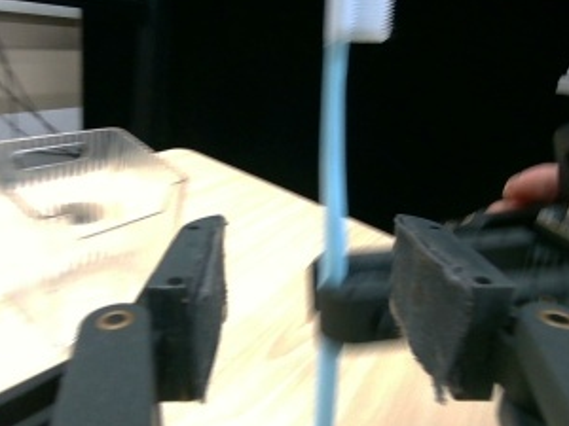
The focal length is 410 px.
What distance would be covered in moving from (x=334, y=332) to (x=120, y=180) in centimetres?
26.0

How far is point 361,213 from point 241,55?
484 mm

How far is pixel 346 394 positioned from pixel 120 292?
17.5 centimetres

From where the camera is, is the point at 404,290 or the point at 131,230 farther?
the point at 131,230

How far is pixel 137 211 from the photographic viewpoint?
33.6cm

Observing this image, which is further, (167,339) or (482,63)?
(482,63)

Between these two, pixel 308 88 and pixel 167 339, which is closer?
pixel 167 339

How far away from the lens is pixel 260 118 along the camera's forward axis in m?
1.032

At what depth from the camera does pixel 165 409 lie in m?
0.251

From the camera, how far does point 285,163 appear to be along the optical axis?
3.383 ft

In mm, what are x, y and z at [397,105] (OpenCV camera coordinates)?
(229, -219, 842)

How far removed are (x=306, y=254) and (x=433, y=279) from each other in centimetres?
35.6

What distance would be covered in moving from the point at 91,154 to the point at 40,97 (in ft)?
4.788

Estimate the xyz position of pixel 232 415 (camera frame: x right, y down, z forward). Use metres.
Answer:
(-0.033, 0.128, 0.257)

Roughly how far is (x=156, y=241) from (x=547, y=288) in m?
0.242

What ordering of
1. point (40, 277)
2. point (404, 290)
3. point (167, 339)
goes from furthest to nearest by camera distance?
point (40, 277), point (404, 290), point (167, 339)

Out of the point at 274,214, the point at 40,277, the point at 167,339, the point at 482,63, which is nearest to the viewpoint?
the point at 167,339

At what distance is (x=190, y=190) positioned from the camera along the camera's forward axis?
0.520m

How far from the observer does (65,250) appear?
0.234 m

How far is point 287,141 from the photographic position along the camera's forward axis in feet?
3.308

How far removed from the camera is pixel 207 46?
1.067 m

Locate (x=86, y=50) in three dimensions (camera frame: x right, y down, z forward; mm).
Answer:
(-640, -526, 1316)

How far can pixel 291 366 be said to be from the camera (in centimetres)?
30.1
